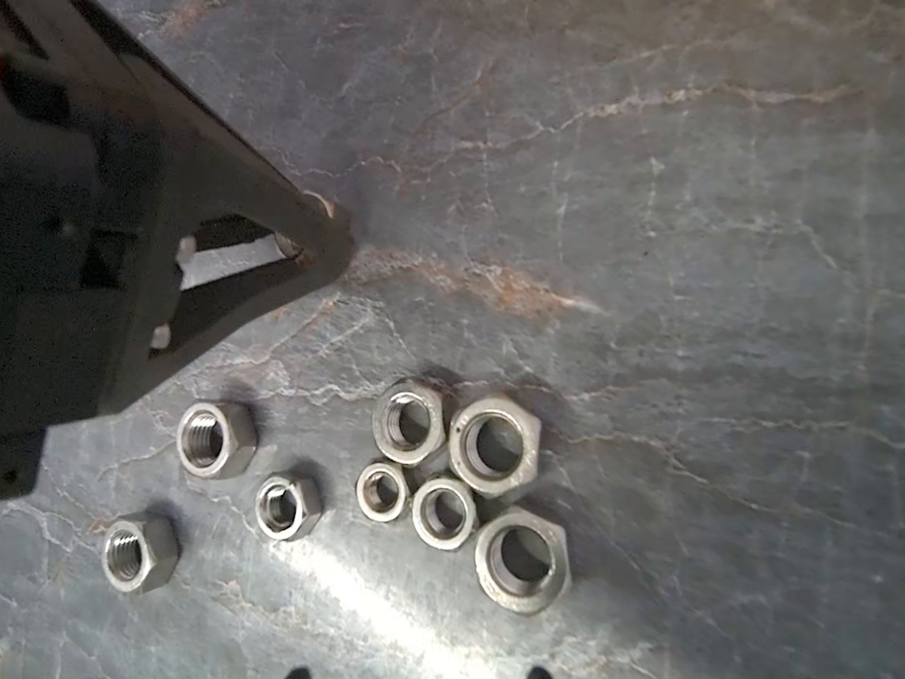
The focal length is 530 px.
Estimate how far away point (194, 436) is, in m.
0.177
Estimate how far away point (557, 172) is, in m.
0.143
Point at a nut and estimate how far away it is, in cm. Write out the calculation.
Location: (522, 579)
Edges: (476, 566), (568, 554)
Apparent span = sqrt((568 - 476)^2 + (566 - 554)^2) = 93 px
Actual span: about 2.3 cm
Depth = focal length * actual span / apparent span = 530 * 2.3 / 93 = 13.1 cm
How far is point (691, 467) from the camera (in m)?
0.129
